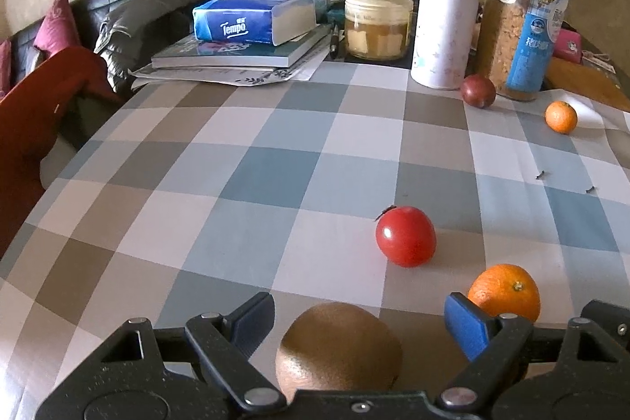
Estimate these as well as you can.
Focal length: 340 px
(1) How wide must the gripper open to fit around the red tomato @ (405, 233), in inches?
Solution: It's about 1.4 inches across.
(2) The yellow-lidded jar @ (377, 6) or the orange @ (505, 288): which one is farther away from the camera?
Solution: Probably the yellow-lidded jar.
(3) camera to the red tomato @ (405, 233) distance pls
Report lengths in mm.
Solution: 189 millimeters from the camera.
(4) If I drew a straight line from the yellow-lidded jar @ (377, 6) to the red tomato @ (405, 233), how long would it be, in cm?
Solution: Approximately 31.4 centimeters.
